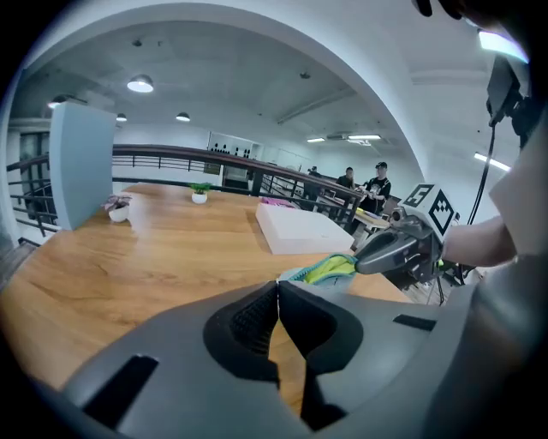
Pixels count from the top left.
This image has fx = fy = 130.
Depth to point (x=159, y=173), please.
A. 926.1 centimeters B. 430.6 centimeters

B

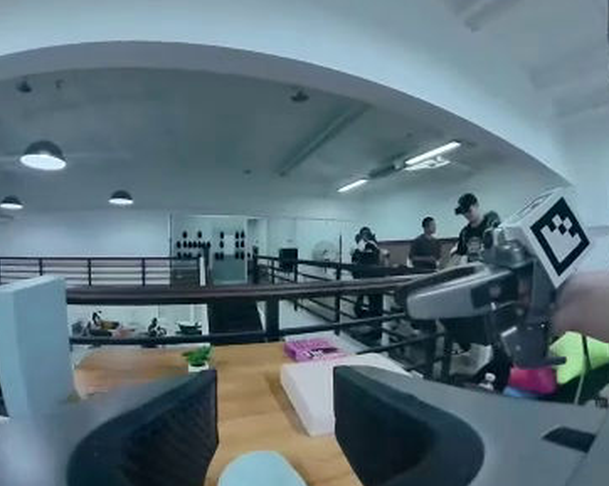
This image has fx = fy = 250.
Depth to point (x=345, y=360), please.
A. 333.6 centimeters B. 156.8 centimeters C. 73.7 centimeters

C

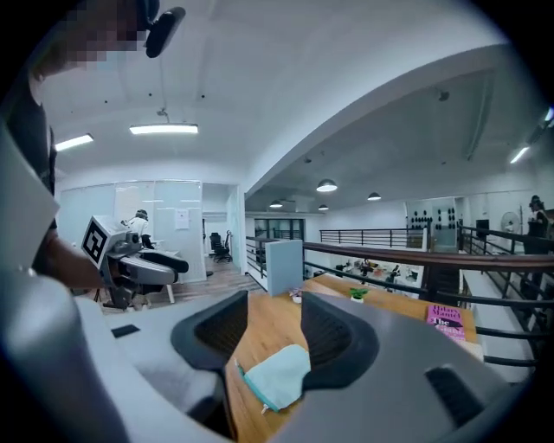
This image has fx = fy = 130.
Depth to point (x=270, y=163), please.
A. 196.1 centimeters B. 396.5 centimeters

A

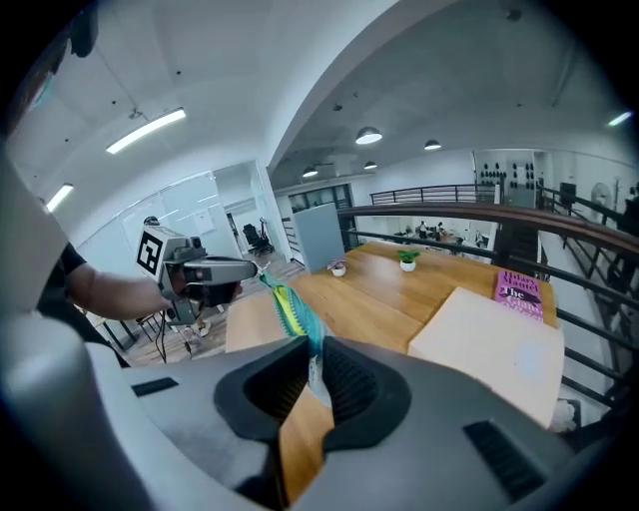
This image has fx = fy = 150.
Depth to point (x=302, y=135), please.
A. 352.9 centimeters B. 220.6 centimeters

A

